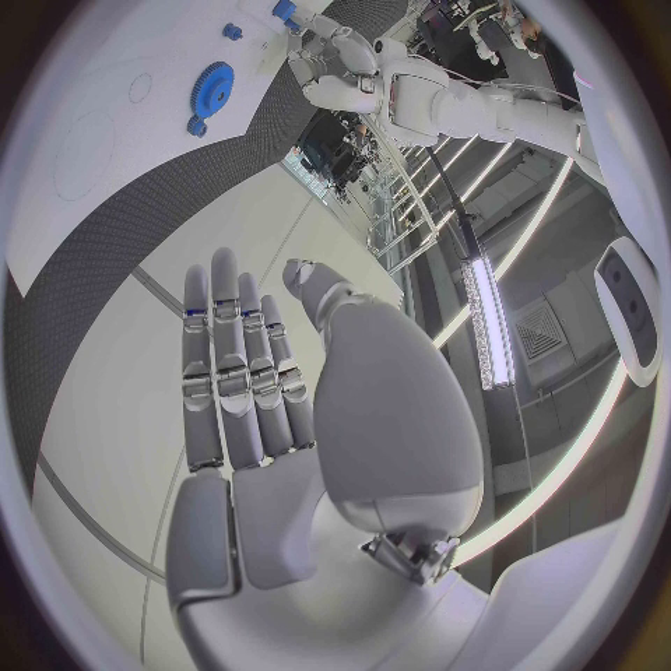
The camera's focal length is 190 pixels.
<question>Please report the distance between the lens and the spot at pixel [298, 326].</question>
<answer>about 128.0 cm</answer>
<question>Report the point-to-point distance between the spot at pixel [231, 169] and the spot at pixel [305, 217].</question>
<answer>about 96.8 cm</answer>
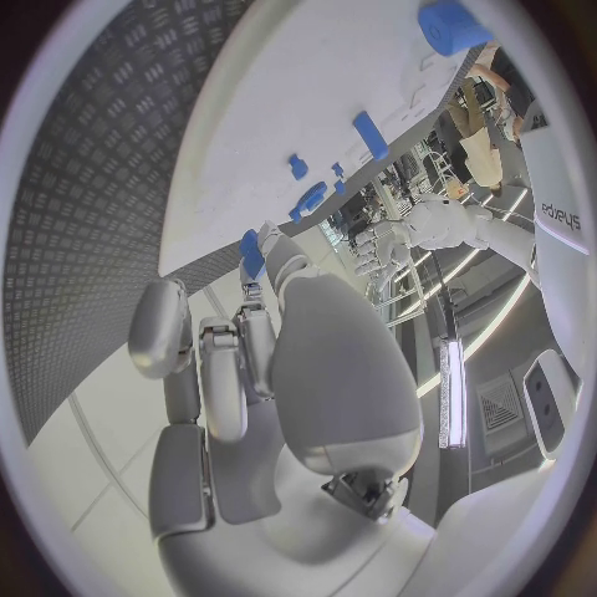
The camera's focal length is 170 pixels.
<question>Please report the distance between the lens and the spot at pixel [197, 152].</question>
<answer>about 6.7 cm</answer>
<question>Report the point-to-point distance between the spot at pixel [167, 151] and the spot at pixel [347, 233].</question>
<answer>about 202.4 cm</answer>
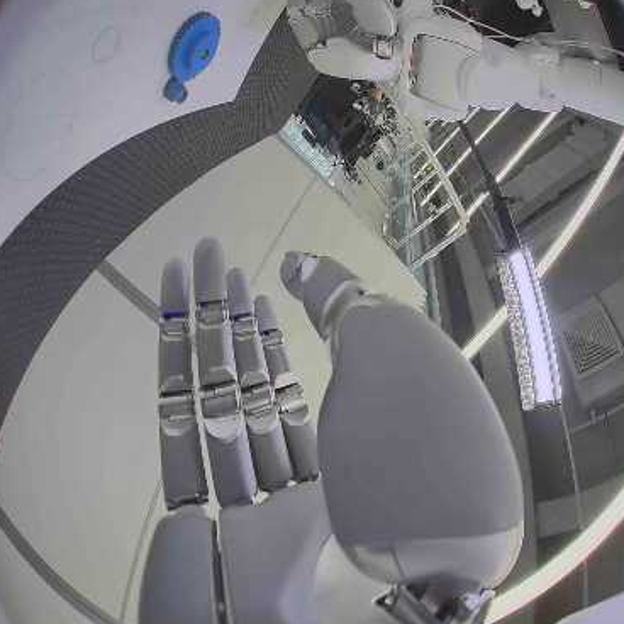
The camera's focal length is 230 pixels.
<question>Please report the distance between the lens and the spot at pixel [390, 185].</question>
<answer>about 351.3 cm</answer>
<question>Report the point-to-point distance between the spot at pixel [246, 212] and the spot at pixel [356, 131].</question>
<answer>about 116.6 cm</answer>
